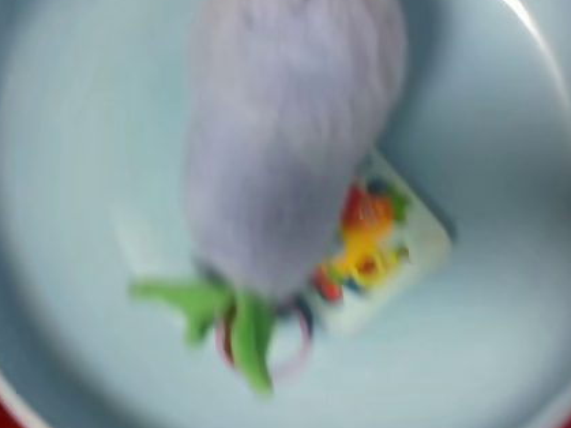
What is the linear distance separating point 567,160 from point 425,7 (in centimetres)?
6.6

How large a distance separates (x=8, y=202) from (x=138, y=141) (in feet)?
0.154

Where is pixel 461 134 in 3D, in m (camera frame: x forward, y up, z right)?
(0.269, 0.026, 0.057)

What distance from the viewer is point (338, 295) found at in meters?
0.271

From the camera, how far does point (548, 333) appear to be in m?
0.259

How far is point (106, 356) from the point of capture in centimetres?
27.2

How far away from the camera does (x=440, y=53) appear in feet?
0.879

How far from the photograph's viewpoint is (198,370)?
274 mm

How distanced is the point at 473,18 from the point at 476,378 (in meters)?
0.115

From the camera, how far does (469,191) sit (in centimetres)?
26.9

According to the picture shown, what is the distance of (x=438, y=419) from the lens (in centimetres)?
26.3

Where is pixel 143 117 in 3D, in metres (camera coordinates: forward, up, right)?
(0.276, 0.032, -0.047)

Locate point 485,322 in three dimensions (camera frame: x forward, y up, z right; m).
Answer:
(0.267, -0.034, 0.064)

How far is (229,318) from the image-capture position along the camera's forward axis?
273 mm

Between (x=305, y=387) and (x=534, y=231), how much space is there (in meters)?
0.089

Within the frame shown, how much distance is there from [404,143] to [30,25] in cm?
12.8

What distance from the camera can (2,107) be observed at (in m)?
0.274

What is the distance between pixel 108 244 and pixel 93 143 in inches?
1.34
